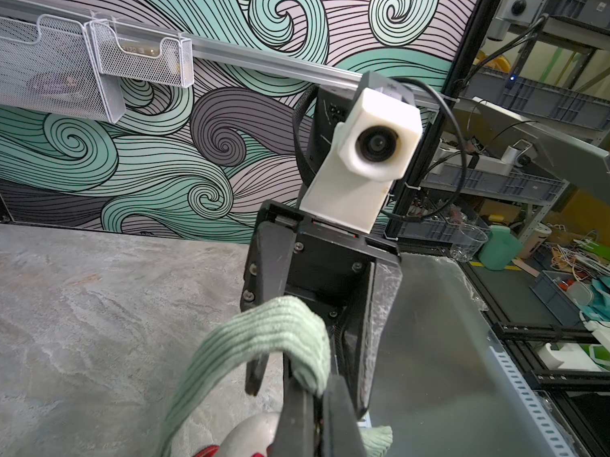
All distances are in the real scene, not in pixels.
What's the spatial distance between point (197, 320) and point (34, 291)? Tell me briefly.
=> Straight-line distance, point (197, 320) to point (34, 291): 12.2 inches.
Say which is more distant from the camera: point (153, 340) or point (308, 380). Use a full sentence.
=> As for point (153, 340) and point (308, 380), the farther away is point (153, 340).
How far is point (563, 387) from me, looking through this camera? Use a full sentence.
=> Measured from the camera, point (563, 387) is 21.6 inches away.
